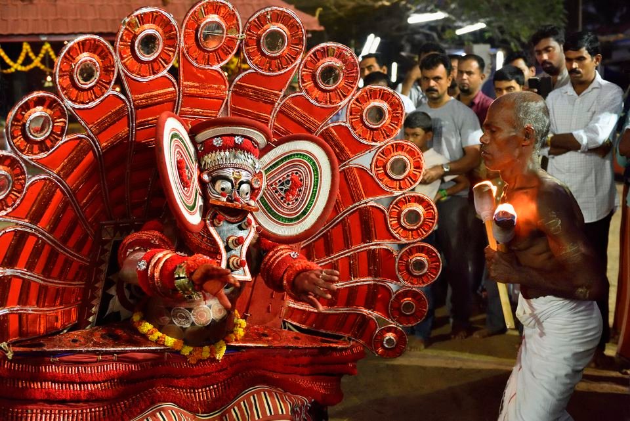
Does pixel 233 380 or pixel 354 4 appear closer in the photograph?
pixel 233 380

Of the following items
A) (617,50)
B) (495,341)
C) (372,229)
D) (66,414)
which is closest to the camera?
(66,414)

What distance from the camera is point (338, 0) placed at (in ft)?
45.3

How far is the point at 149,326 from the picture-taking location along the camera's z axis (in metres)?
2.85

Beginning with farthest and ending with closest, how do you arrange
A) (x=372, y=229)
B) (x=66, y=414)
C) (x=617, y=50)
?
(x=617, y=50)
(x=372, y=229)
(x=66, y=414)

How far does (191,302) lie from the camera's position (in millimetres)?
2863

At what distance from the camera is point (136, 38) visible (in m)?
2.69

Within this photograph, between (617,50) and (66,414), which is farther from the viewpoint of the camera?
(617,50)

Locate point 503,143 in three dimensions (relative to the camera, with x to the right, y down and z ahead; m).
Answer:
(0.69, -0.24, 2.81)

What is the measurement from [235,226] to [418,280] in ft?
2.68

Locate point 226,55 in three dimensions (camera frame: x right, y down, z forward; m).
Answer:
(-0.33, -0.58, 2.89)

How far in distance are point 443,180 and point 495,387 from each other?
4.63ft

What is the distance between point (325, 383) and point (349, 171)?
0.85 meters

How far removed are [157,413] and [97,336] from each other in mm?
380

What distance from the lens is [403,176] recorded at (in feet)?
10.3

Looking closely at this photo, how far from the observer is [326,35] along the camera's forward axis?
582 inches

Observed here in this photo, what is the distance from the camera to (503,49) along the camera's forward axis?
47.9ft

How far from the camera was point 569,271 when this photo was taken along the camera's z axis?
2.65 m

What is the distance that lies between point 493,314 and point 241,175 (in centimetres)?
313

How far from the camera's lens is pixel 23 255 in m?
2.66

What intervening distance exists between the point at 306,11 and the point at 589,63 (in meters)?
10.2

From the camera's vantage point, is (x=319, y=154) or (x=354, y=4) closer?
(x=319, y=154)

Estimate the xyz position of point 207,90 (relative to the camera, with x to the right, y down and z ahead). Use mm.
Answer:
(-411, -458, 2943)
